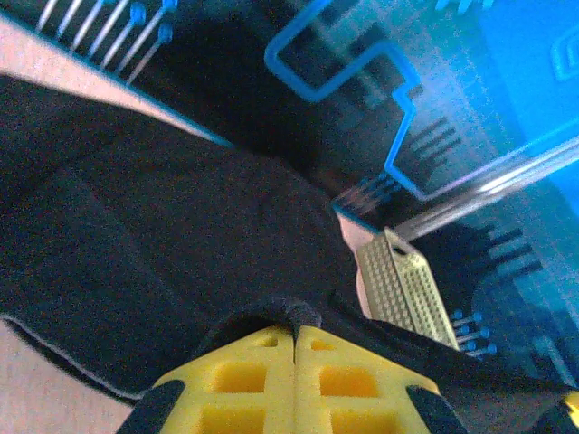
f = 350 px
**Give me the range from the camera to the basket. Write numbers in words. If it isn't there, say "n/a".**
Six hundred sixty-five millimetres.

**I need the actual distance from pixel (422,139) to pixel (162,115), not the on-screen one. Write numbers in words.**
Four hundred ninety-three millimetres.

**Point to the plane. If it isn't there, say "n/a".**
n/a

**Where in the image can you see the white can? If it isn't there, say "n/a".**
n/a

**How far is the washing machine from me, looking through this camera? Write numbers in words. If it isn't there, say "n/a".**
n/a

